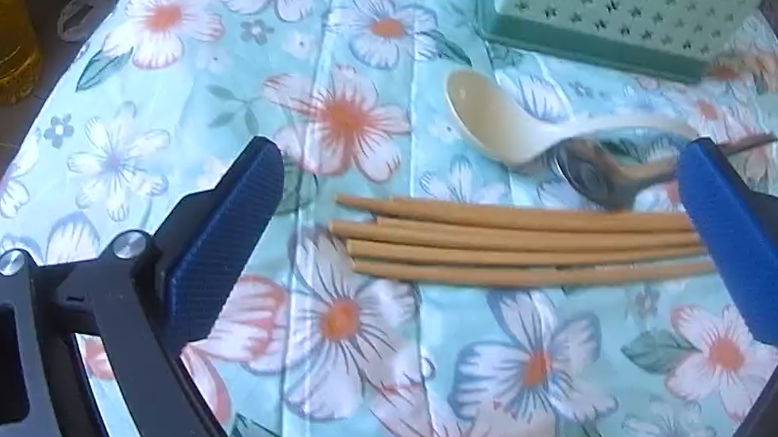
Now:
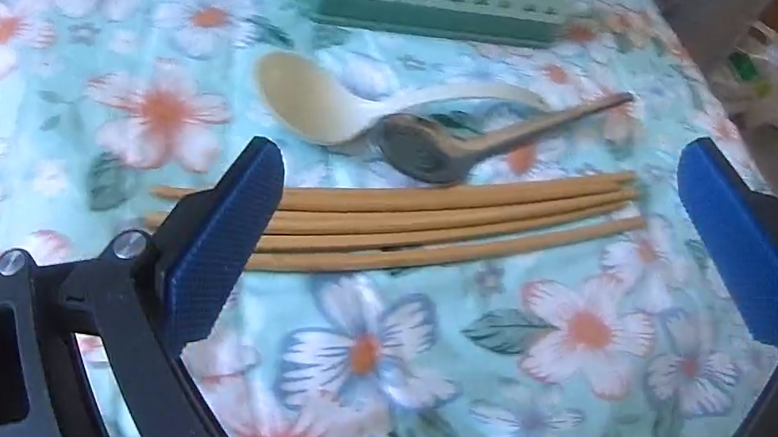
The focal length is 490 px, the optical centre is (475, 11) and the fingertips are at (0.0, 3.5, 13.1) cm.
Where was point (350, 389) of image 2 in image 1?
[521, 401]
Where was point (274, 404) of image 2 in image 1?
[449, 415]
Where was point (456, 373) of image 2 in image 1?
[613, 389]
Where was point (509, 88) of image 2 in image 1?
[670, 121]
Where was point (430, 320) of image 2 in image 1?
[595, 338]
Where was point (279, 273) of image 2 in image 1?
[460, 286]
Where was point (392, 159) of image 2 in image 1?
[572, 182]
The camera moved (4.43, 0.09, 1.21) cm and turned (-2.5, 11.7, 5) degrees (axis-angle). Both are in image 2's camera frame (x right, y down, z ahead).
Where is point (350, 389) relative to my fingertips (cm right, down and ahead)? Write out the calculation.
Match in image 1: (521, 401)
Lens distortion: too large to triangulate
Estimated depth: about 13.0 cm
Right of the camera: about -4.4 cm
Down from the camera: about 13.3 cm
From the fingertips = (right, down, depth) - fingertips = (-4.4, 13.3, 13.0) - (0.0, 3.5, 13.1) = (-4.4, 9.8, -0.1) cm
Between the fingers? no
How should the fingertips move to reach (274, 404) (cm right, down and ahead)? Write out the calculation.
Match in image 1: (449, 415)
Lens distortion: too large to triangulate
Estimated depth: about 11.2 cm
Right of the camera: about -6.7 cm
Down from the camera: about 13.0 cm
From the fingertips = (right, down, depth) - fingertips = (-6.7, 13.0, 11.2) - (0.0, 3.5, 13.1) = (-6.7, 9.5, -1.9) cm
Between the fingers? no
